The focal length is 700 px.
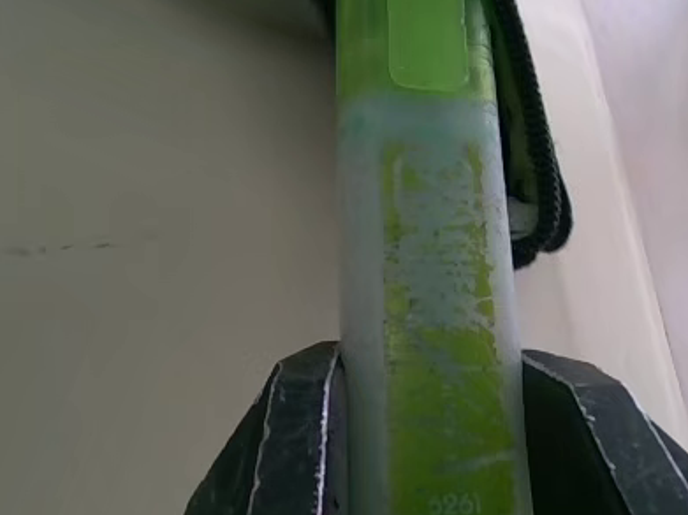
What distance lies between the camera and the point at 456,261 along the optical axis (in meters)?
0.093

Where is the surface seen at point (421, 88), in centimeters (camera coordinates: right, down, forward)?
(1.1, -2.5, 10.2)

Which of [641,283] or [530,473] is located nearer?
[530,473]

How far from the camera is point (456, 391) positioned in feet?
0.283

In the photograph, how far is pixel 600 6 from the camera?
317 mm

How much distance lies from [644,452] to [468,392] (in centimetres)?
2.4

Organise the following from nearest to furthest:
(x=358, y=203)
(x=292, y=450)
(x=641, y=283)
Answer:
(x=292, y=450) < (x=358, y=203) < (x=641, y=283)

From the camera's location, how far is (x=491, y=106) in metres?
0.104

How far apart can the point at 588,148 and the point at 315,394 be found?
0.224 meters

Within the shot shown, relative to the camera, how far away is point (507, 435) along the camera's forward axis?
0.278 ft

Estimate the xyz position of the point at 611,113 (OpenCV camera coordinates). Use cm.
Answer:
(11.3, -6.1, 29.1)

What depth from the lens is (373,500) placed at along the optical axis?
0.082 meters

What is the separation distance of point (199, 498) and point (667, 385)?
0.229 m

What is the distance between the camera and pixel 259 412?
7.8 centimetres

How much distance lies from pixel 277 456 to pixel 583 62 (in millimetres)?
267

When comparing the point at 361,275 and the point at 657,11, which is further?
the point at 657,11

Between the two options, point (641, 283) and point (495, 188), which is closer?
point (495, 188)

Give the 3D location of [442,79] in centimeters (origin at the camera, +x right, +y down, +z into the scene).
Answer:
(1.5, -2.6, 10.3)

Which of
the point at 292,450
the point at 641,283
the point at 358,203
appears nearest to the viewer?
the point at 292,450

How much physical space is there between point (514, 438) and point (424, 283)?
23 millimetres

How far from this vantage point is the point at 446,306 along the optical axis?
0.090 meters

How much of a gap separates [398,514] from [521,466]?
0.016 m

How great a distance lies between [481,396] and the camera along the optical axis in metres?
0.086
